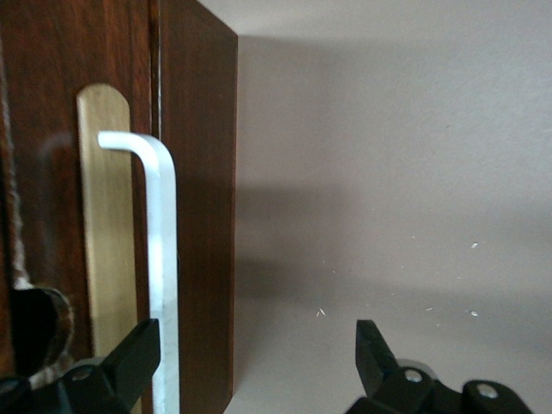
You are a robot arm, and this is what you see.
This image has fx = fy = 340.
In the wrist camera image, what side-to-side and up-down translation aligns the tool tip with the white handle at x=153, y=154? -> Left: 4.1 centimeters; up: 8.7 centimeters
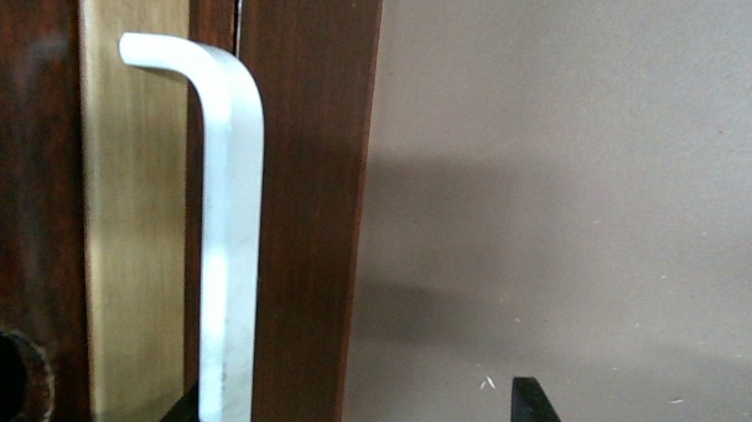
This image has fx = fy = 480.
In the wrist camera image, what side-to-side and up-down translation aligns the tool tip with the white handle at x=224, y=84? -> Left: 2.6 centimeters; up: 9.6 centimeters
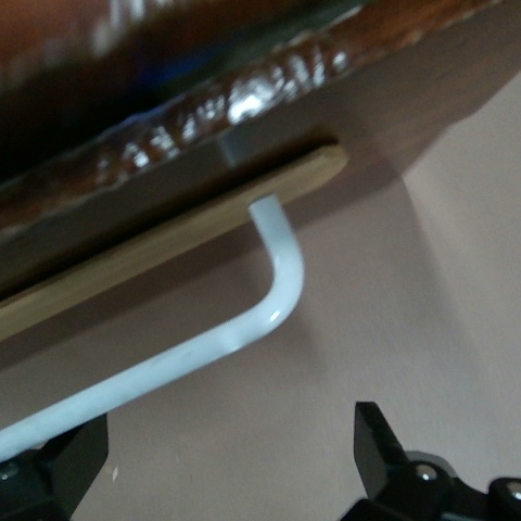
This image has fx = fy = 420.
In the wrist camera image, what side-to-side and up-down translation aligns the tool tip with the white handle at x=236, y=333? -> Right: 0.6 centimeters; up: 5.3 centimeters
